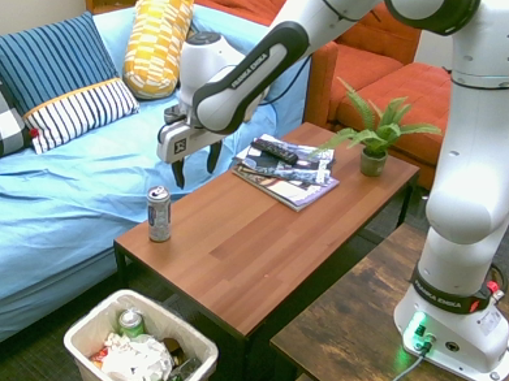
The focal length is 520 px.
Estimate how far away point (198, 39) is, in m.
0.963
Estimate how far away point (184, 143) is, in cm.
107.6
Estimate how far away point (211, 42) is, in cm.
95.3
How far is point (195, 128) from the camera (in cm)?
107.0
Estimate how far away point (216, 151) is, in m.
1.180
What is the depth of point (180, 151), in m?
1.081
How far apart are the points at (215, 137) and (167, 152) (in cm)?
13.3
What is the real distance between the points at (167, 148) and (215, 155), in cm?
16.7
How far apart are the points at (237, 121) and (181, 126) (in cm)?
18.3
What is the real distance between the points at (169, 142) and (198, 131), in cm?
7.8
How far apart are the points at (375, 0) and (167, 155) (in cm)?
49.6
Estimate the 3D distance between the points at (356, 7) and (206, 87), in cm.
27.7
